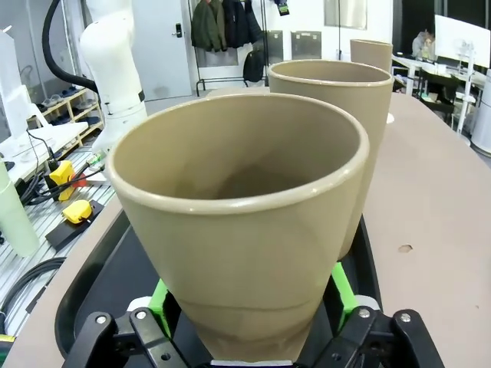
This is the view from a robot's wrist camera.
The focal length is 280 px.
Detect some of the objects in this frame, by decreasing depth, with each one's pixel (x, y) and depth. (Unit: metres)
black clothes rack: [201, 80], 3.934 m
black backpack: [254, 64], 3.439 m
green jacket: [208, 23], 3.175 m
wooden shoe rack: [65, 104], 2.528 m
black office chair: [446, 87], 2.226 m
black tray: [119, 272], 0.240 m

